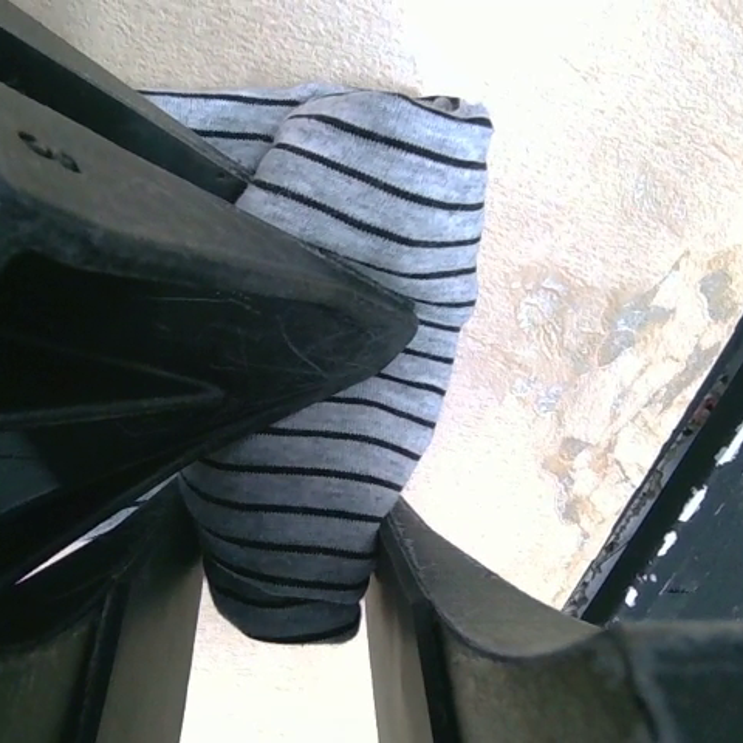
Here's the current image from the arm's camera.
Input: Could you estimate how far the striped cloth at column 364, row 158 is from the fingertips of the gripper?
Options: 21.5 cm | 7.5 cm | 12.8 cm | 36.4 cm
Output: 7.5 cm
